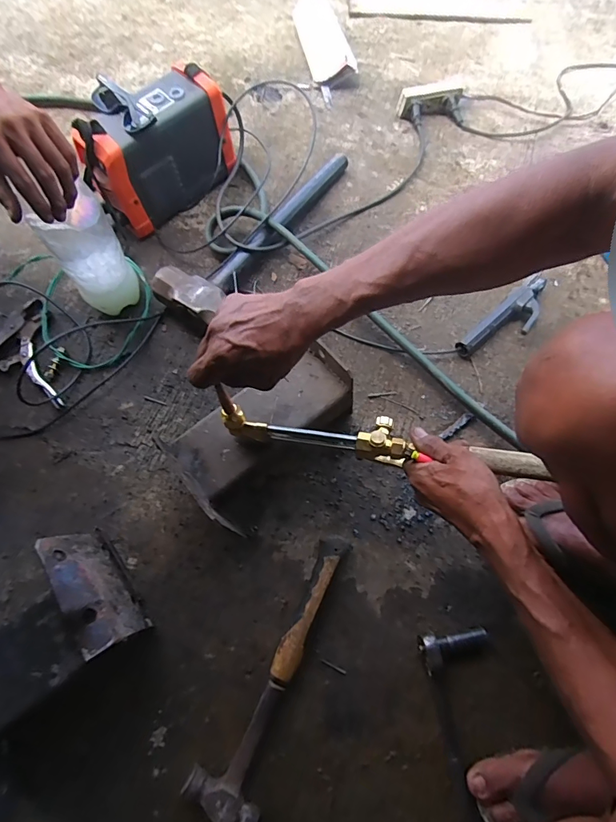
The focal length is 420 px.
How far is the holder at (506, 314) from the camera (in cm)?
65.0
